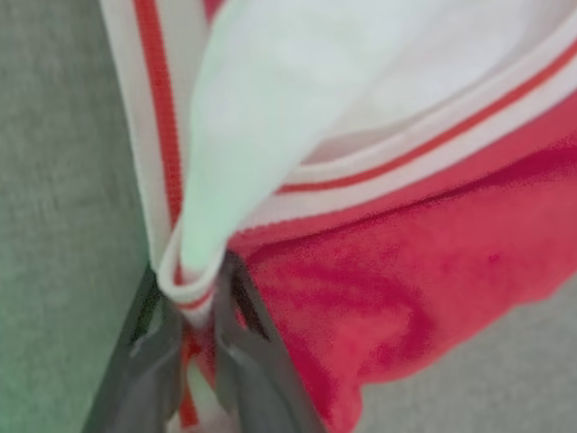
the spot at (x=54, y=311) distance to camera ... 8.4 centimetres
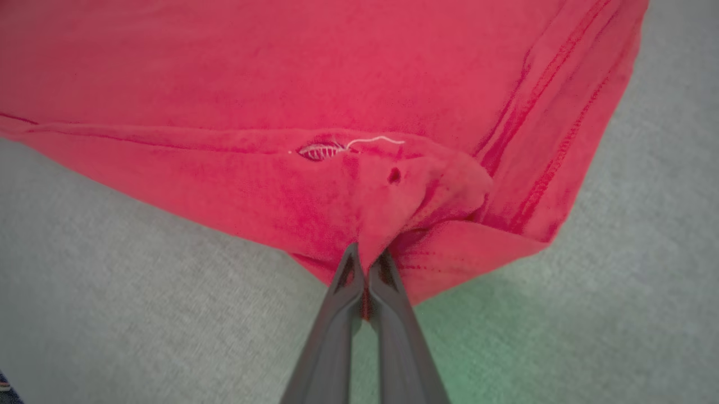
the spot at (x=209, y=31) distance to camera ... 14.0 centimetres
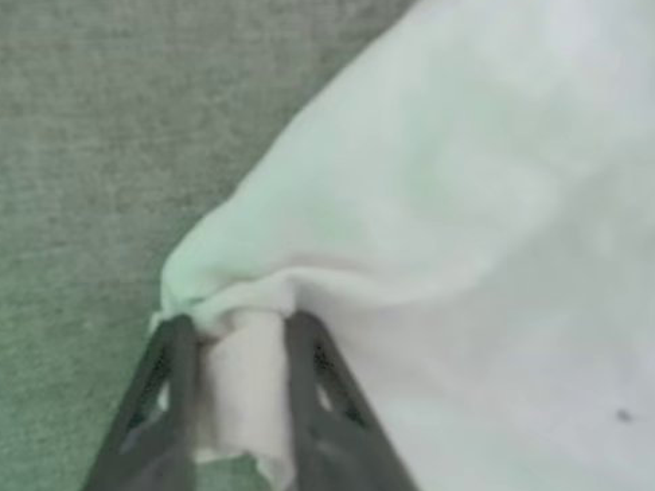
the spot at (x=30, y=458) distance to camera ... 9.1 centimetres
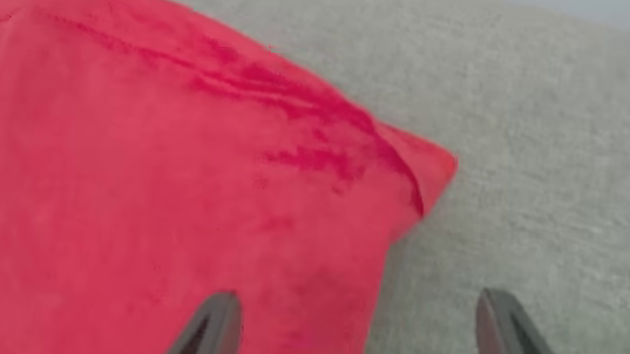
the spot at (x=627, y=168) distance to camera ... 18.0 centimetres
